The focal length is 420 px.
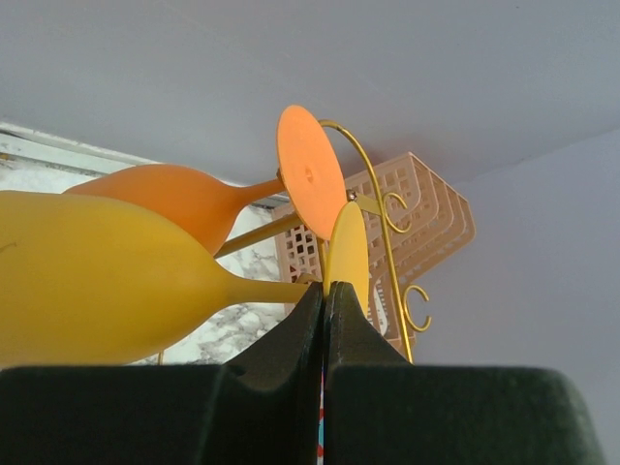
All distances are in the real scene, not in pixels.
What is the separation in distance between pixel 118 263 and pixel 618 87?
0.76 m

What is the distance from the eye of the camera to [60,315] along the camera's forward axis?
16.7 cm

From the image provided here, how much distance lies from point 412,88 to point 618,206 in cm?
60.3

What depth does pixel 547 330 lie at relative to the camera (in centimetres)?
87.2

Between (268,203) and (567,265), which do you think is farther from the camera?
(567,265)

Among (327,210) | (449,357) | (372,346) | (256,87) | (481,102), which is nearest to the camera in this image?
(372,346)

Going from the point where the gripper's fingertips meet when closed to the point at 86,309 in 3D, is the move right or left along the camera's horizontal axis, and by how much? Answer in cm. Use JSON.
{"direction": "left", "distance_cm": 9.2}

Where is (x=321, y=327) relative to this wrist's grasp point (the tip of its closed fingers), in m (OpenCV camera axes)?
(-0.004, 0.004, -0.043)

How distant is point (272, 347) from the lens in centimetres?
8.7

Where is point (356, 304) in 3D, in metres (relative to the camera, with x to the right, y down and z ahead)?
(0.013, 0.020, 0.114)

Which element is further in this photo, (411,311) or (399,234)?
(411,311)

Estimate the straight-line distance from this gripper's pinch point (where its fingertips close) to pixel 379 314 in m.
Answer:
0.73

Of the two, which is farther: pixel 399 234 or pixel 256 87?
pixel 399 234

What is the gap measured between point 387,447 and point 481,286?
101.9 cm

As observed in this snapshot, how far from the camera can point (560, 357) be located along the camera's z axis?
854 mm

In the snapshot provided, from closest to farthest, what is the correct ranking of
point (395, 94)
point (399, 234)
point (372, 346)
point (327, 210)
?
1. point (372, 346)
2. point (327, 210)
3. point (395, 94)
4. point (399, 234)

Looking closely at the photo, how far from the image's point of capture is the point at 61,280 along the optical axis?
167mm

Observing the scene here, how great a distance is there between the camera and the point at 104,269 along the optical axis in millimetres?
170

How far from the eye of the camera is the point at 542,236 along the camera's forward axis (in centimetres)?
88.8

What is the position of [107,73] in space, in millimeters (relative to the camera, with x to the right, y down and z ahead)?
(-186, -147, 406)

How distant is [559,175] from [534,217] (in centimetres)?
10.5

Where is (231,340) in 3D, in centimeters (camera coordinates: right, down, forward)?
(-10.9, 15.2, 60.0)

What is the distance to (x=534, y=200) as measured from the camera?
2.963 feet

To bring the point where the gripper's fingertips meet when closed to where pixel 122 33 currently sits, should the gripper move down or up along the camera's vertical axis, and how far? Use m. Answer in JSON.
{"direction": "up", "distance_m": 0.185}

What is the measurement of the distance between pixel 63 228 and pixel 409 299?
97.1 centimetres

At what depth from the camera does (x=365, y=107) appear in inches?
21.30

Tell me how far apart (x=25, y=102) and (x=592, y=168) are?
970 mm
